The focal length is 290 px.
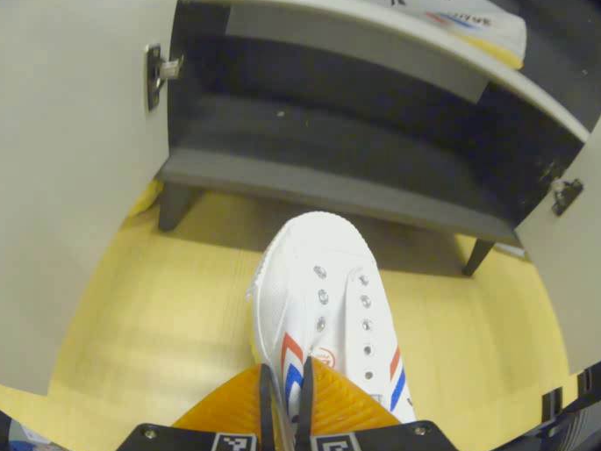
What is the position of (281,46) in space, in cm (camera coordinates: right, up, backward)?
(-2.1, 25.9, -28.8)

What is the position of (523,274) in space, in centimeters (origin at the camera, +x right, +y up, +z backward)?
(42.0, -9.9, -39.6)

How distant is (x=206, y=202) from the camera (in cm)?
34.6

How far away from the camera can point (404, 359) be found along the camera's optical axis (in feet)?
0.82

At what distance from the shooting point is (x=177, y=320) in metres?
0.23

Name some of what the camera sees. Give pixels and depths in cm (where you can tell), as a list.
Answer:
- wooden tabletop (163, 322): 22.4 cm
- shoe cabinet (339, 129)
- white shoe (325, 300): 15.8 cm

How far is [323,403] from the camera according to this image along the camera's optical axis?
0.09m

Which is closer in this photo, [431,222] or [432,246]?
[431,222]

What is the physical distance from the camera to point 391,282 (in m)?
0.32

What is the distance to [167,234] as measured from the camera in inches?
11.66

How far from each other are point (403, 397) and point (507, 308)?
0.34m

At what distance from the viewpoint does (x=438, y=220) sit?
223 mm

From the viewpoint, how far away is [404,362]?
246 millimetres

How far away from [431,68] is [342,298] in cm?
36.5

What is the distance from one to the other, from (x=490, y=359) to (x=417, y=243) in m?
0.22

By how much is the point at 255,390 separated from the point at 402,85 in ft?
1.34

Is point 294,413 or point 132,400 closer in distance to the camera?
point 294,413
